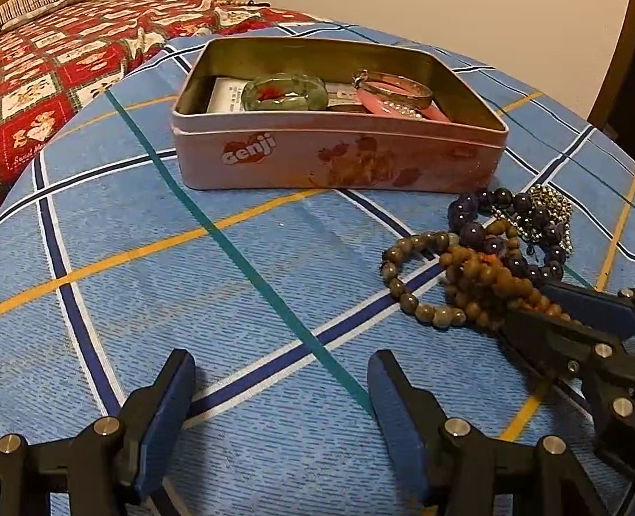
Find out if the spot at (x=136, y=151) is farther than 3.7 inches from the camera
Yes

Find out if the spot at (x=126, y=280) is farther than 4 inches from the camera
Yes

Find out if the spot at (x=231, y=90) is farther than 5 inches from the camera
Yes

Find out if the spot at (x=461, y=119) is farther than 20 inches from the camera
No

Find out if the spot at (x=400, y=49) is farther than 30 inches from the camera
No

